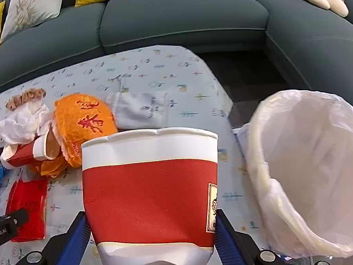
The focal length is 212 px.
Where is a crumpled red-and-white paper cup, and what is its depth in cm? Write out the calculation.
Pixel: (149, 192)
Endpoints: (83, 204), (216, 201)
Size in the image = √((216 - 83)² + (204 - 201)²) = 133 px
True size ≈ 7.3 cm
Distance = focal length × true size / size in the image = 212 × 7.3 / 133 = 11.6 cm
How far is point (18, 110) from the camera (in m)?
0.275
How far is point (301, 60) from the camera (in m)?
0.492
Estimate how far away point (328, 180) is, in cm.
29.9
